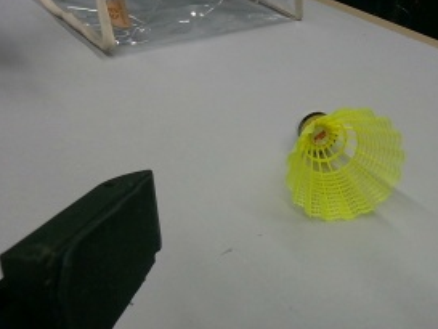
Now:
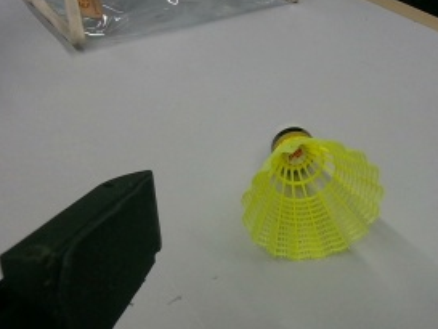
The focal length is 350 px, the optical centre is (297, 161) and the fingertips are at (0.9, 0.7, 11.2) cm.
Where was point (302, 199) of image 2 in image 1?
[328, 173]
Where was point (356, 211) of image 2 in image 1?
[379, 177]
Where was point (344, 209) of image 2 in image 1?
[367, 178]
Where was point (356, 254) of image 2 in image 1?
[380, 216]
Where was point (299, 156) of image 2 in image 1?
[322, 138]
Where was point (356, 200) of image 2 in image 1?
[378, 168]
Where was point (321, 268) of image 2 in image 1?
[351, 227]
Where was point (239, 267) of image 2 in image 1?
[280, 226]
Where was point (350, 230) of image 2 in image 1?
[375, 194]
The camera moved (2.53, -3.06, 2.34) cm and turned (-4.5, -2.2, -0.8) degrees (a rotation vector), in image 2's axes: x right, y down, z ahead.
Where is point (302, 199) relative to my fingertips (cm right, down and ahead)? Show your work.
In image 1: (328, 173)
Lens distortion: small
Corrected for the turn = (328, 173) rotated by (4.5, 2.2, 0.8) degrees = (342, 146)
Shift in y = 146 − 199 = -53 px
Pixels from centre = 146 − 161 = -15 px
Depth = (focal length × move down − pixels from centre × move ahead) / shift = (350 × (-3.06) − (-15) × 2.34) / (-53) = (-1071 − (-35.1)) / (-53) = -1035.9 / (-53) = 19.5 cm
Right of the camera = (x − centre x) × depth / focal length = (302 − 297) × 19.5 / 350 = 0.3 cm
Down from the camera = (y − centre y) × depth / focal length = (199 − 161) × 19.5 / 350 = 2.1 cm
Offset = (right, down, depth) − fingertips = (0.3, 2.1, 19.5) − (0.9, 0.7, 11.2) = (-0.6, 1.4, 8.3) cm
If I closed now, would that point be between the fingertips? no
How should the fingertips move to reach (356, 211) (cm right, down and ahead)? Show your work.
In image 1: (379, 177)
Lens distortion: small
Corrected for the turn = (379, 177) rotated by (4.5, 2.2, 0.8) degrees = (393, 151)
Shift in y = 151 − 211 = -60 px
Pixels from centre = 151 − 161 = -10 px
Depth = (focal length × move down − pixels from centre × move ahead) / shift = (350 × (-3.06) − (-10) × 2.34) / (-60) = (-1071 − (-23.4)) / (-60) = -1047.6 / (-60) = 17.5 cm
Right of the camera = (x − centre x) × depth / focal length = (356 − 297) × 17.5 / 350 = 3.0 cm
Down from the camera = (y − centre y) × depth / focal length = (211 − 161) × 17.5 / 350 = 2.5 cm
Offset = (right, down, depth) − fingertips = (3.0, 2.5, 17.5) − (0.9, 0.7, 11.2) = (2.1, 1.8, 6.3) cm
If I closed now, would that point be between the fingertips? no
